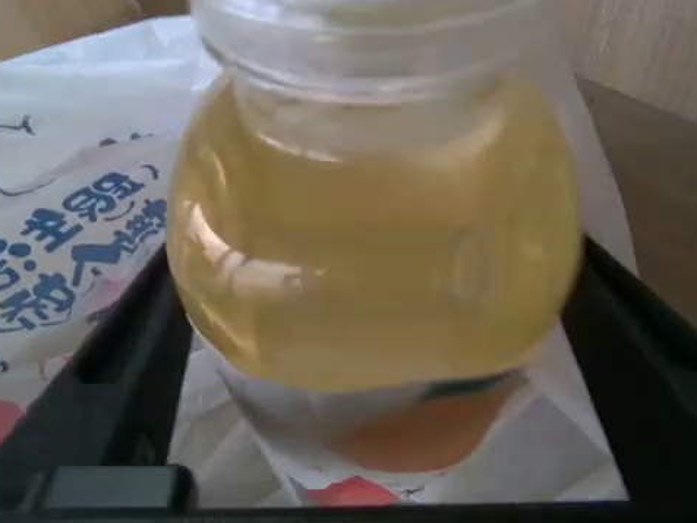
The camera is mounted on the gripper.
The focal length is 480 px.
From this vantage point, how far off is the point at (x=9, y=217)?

19.7 centimetres

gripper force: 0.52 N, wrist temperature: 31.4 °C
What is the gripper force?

The gripper force is 0.52 N.

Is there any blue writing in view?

Yes, there is blue writing on the white plastic at the left.

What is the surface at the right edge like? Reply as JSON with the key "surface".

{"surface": "brown, wood-like"}

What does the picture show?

A clear container of pale yellow liquid is seen close up between dark gripper fingers, with white printed plastic behind it.

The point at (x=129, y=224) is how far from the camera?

22.7 centimetres

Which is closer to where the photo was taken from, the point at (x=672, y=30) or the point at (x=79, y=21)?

the point at (x=672, y=30)

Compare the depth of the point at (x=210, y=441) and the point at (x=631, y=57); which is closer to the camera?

the point at (x=210, y=441)

